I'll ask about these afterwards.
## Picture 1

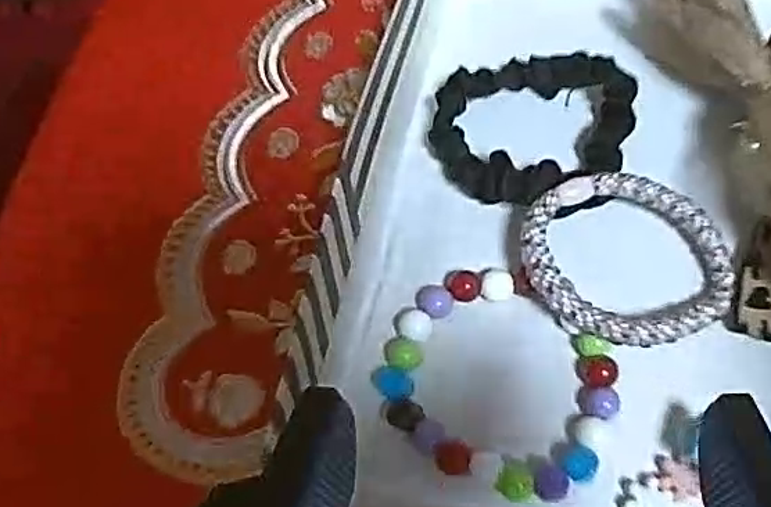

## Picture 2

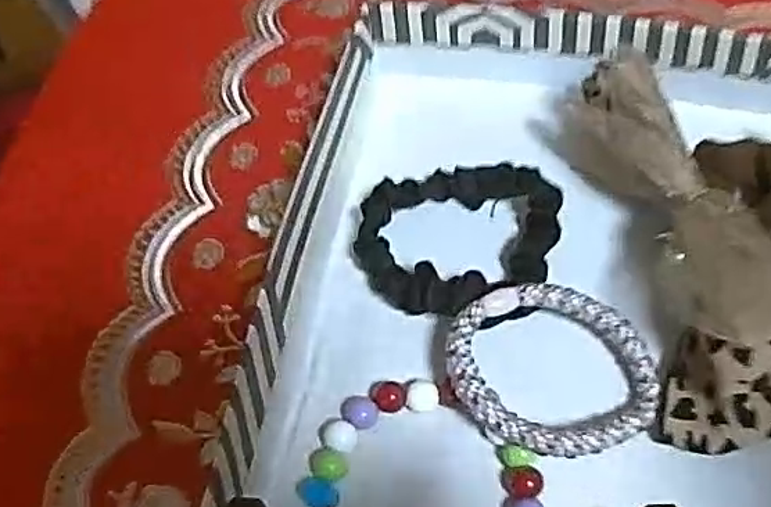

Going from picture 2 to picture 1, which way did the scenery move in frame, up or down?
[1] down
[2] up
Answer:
2
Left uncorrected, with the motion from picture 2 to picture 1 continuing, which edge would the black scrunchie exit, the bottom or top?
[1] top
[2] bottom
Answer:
1
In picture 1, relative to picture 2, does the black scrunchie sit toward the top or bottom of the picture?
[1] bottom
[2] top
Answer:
2
